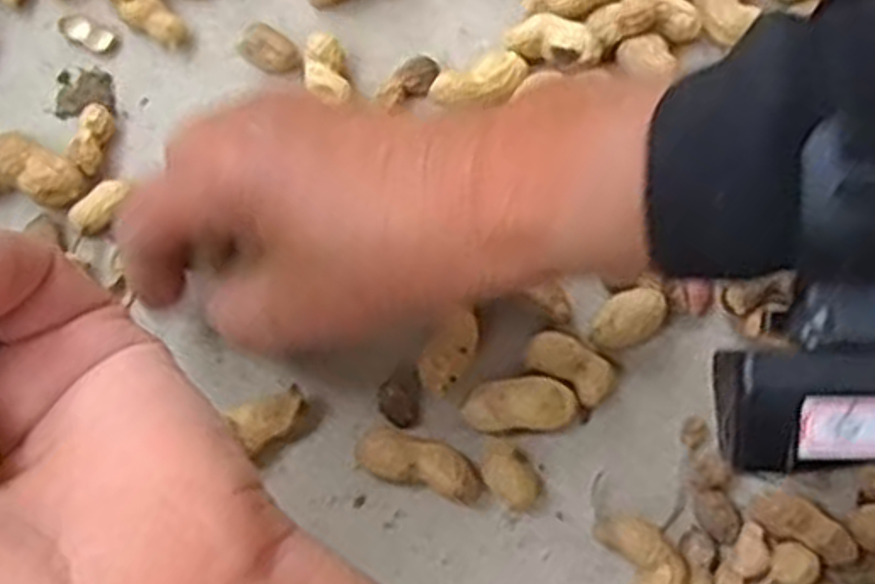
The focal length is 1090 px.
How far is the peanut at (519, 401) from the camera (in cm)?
33.7
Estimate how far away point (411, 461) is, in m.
0.326
